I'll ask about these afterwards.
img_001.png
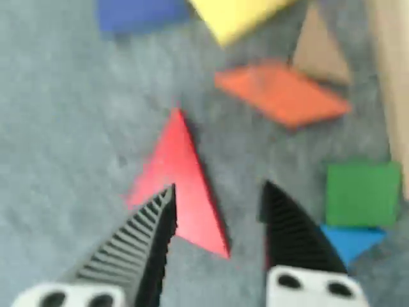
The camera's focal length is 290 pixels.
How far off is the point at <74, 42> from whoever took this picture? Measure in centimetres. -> About 16.0 cm.
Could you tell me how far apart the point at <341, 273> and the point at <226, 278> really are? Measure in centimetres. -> The distance is about 11.1 cm.
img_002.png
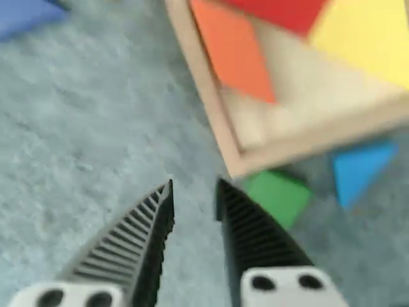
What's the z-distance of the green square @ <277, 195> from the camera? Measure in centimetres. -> The camera is 18.1 cm from the green square @ <277, 195>.
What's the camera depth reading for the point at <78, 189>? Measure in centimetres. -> Somewhere near 19.7 cm.
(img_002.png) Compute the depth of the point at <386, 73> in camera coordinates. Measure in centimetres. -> Estimated at 15.8 cm.
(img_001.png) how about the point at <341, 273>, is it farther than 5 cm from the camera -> yes
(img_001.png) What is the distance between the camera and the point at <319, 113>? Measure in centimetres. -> Depth: 14.8 cm.
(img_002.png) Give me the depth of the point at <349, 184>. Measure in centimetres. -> Somewhere near 17.7 cm.
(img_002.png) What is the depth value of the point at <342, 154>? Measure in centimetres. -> 17.7 cm.
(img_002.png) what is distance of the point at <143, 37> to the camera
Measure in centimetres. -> 16.5 cm from the camera.
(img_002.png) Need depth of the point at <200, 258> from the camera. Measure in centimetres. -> It's about 20.6 cm away.
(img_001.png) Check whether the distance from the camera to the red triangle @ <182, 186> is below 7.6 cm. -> no
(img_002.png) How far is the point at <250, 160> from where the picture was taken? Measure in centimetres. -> Roughly 17.6 cm from the viewpoint.
